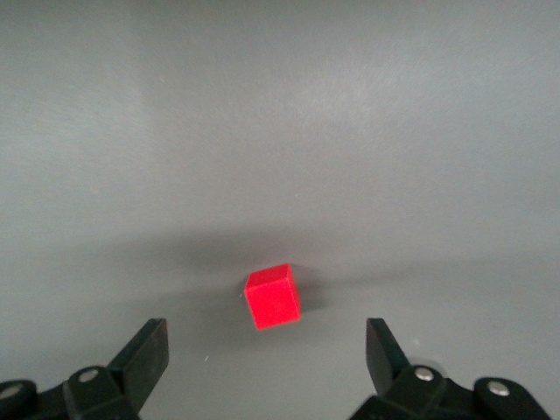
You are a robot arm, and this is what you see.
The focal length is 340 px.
1. Work out how far the red cube at <271, 292> is from the camera's viewpoint. Give it in cm. Leave out the unit.
24.9
2. the red cube at <271, 292> how wide
Give it in cm. Leave out the unit.
3.7
